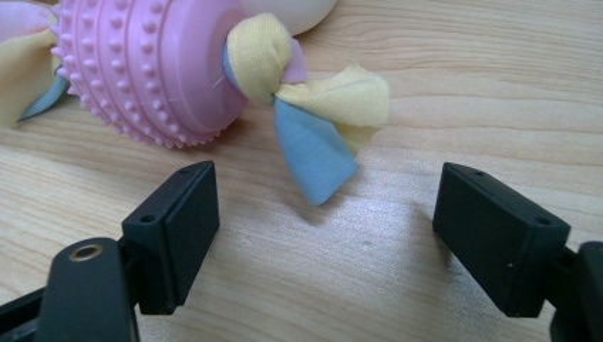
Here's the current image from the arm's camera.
Question: Would you say the point at (369, 43) sits under 9 centimetres away from the camera? Reply YES or NO.
Answer: NO

Question: Tell me the distance between the point at (369, 43) and the point at (563, 314). (in cm) Just the number.
Answer: 12.3

Question: What's the distance to the point at (351, 117) from the camera position? (in cm) Just the number.
Answer: 8.9

Question: At what distance from the camera does the point at (84, 217) appear? (in cm) Just the number.
Answer: 10.3

Question: So is the point at (283, 197) further from the camera than 4.8 centimetres, would you say? Reply YES or NO.
Answer: YES

Question: What depth would a depth sensor at the camera report for the point at (351, 20)? (in cm) Just the number.
Answer: 15.1

